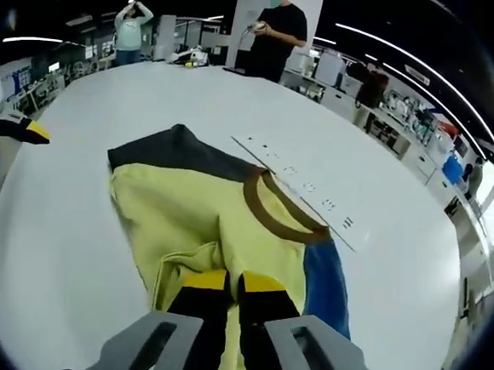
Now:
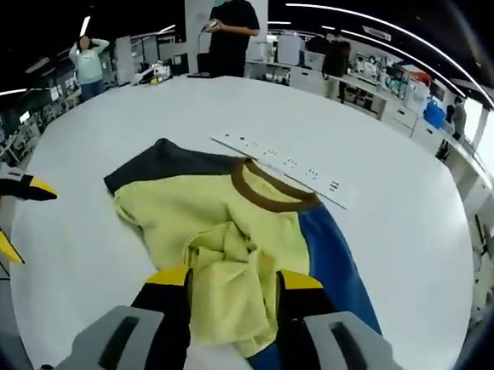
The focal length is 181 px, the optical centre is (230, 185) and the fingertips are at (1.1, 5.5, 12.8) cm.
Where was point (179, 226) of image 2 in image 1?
[171, 227]
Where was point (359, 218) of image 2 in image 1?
[364, 263]
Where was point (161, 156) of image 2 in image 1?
[174, 143]
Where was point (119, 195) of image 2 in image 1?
[117, 174]
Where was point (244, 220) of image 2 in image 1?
[246, 239]
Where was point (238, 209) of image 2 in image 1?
[242, 224]
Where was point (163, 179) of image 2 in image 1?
[170, 169]
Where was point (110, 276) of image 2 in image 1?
[84, 259]
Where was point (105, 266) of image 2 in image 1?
[81, 247]
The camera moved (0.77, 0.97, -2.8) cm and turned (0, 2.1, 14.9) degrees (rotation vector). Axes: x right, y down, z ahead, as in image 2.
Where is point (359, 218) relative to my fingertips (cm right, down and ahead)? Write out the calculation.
In image 1: (364, 263)
Lens distortion: too large to triangulate
Depth by eye: about 21.1 cm
Right of the camera: about 18.6 cm
Down from the camera: about 4.8 cm
Offset = (right, down, depth) - fingertips = (18.6, 4.8, 21.1) - (1.1, 5.5, 12.8) = (17.5, -0.7, 8.3) cm
If I closed now, would that point be between the fingertips? no
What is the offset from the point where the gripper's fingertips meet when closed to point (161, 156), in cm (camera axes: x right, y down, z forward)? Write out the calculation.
In image 1: (174, 143)
Lens distortion: small
Without the rotation = (174, 143) rotated by (0, -2.1, -14.9) degrees = (158, 159)
Disparity in x = 158 - 161 = -3 px, too small to triangulate
Depth by eye: about 30.0 cm
Right of the camera: about -12.3 cm
Down from the camera: about -5.0 cm
Offset = (right, down, depth) - fingertips = (-12.3, -5.0, 30.0) - (1.1, 5.5, 12.8) = (-13.4, -10.5, 17.2) cm
If I closed now, would that point be between the fingertips? no
